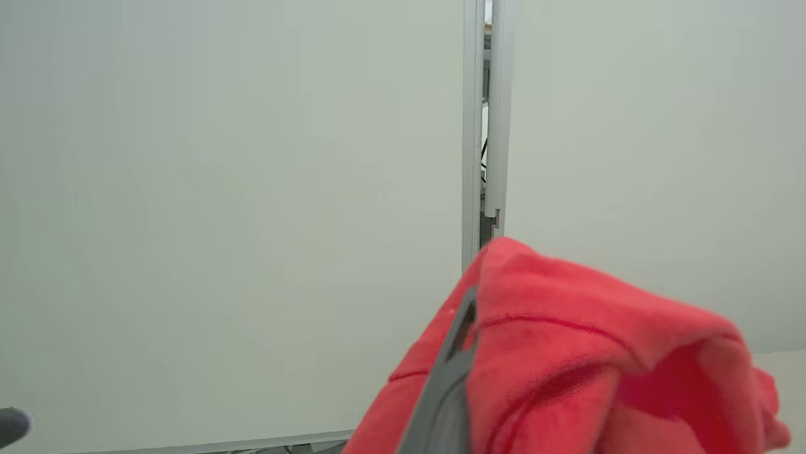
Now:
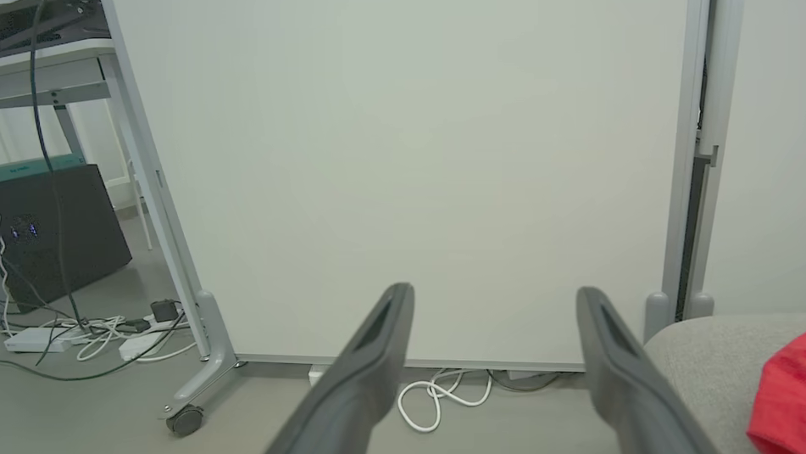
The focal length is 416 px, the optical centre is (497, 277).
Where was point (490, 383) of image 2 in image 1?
out of view
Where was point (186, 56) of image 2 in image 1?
out of view
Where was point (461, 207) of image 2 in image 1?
[235, 266]
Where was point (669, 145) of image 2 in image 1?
[455, 206]
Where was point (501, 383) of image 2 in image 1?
out of view
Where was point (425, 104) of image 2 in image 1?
[183, 152]
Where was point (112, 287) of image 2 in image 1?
out of view
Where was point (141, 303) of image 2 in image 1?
out of view
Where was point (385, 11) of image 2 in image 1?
[129, 46]
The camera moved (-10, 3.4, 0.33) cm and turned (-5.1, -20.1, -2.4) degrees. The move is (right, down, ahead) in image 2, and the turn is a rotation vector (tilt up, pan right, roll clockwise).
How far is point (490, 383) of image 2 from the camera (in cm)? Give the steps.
Match in image 1: out of view, so can't triangulate
Depth by eye ~ 93.2 cm
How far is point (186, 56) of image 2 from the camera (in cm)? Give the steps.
Match in image 1: out of view, so can't triangulate
Depth by eye ~ 71.3 cm
